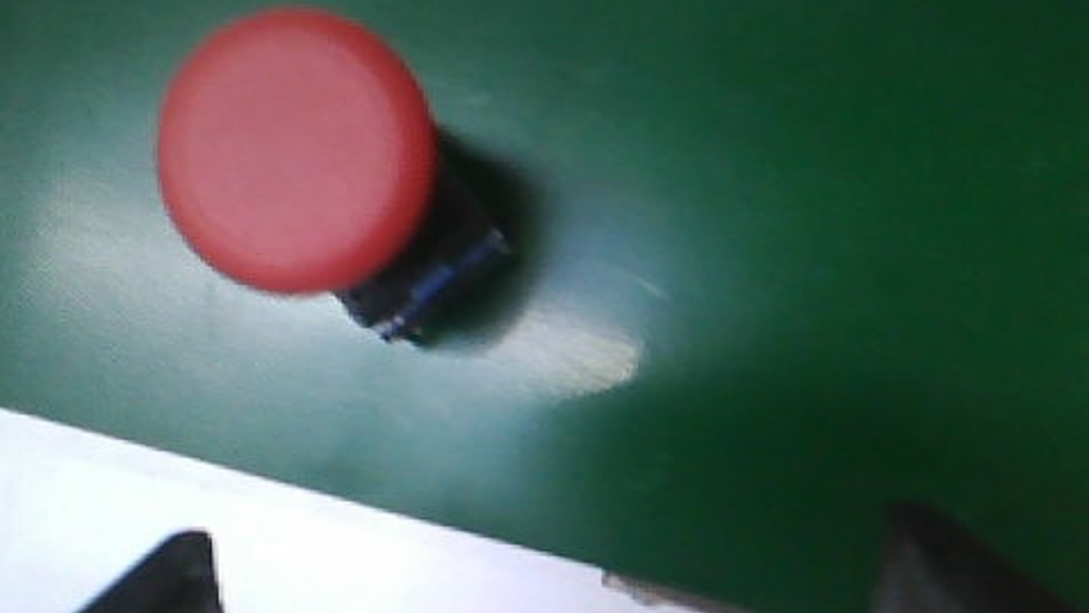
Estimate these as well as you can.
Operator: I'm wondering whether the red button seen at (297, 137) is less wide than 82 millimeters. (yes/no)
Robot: Yes
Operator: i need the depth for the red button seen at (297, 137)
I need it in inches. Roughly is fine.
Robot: 6
